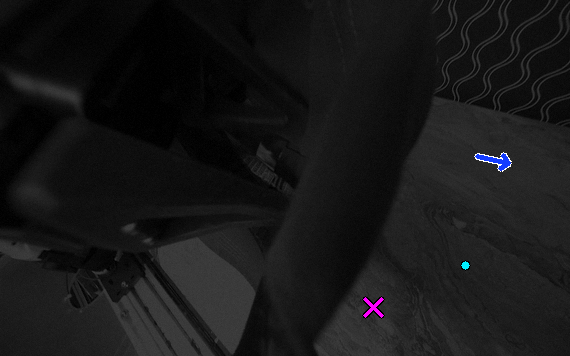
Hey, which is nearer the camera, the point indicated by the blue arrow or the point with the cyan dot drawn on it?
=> point with the cyan dot drawn on it
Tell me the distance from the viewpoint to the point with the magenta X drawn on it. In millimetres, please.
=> 327
